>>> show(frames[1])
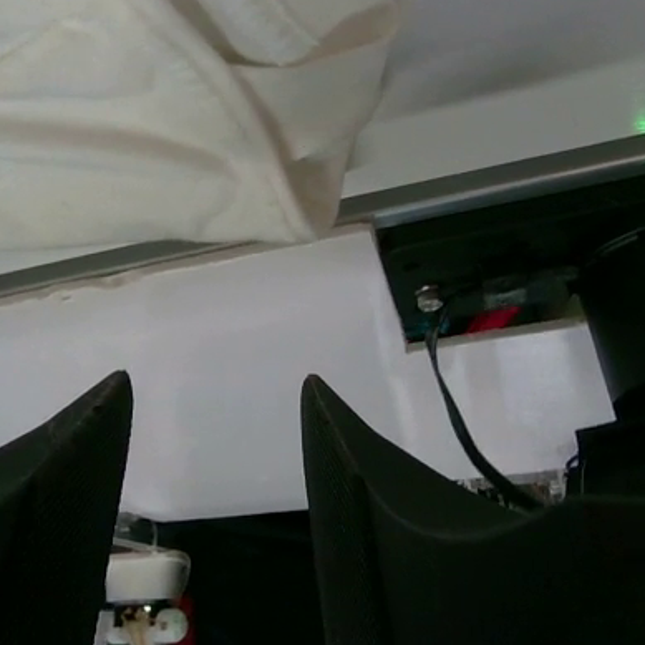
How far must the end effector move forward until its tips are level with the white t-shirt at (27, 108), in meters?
approximately 0.084 meters
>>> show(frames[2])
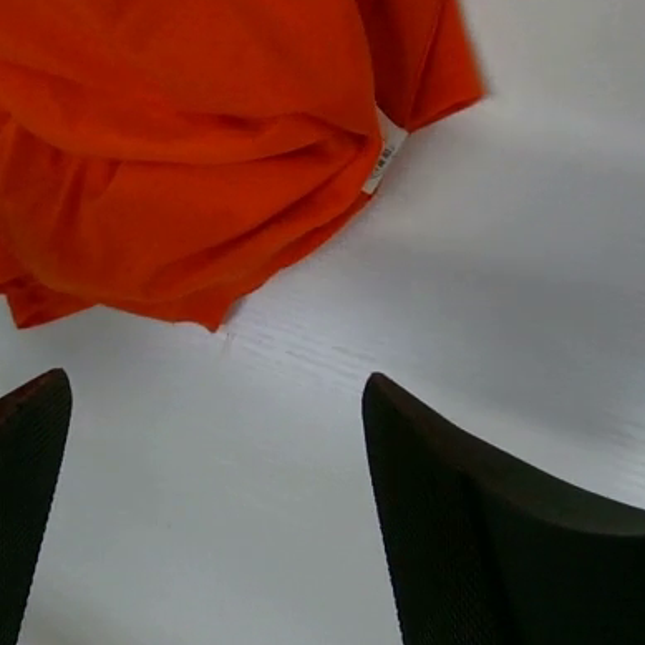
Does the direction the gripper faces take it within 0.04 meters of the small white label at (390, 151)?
nope
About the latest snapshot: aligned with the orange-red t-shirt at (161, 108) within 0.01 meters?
nope
